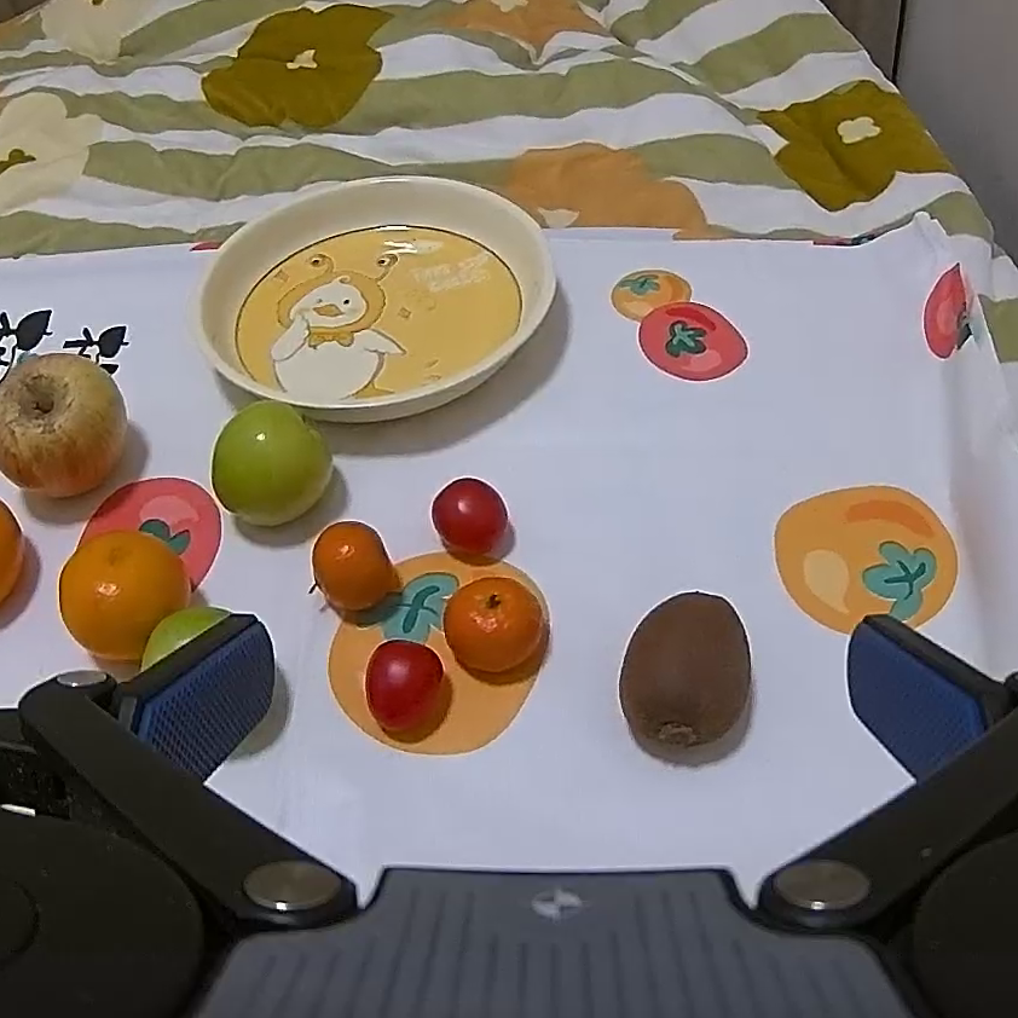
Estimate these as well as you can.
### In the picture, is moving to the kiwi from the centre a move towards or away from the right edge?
towards

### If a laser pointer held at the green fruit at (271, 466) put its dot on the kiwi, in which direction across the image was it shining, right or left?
right

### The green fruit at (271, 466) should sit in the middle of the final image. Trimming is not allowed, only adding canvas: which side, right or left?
left

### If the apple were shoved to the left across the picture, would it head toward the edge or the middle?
the edge

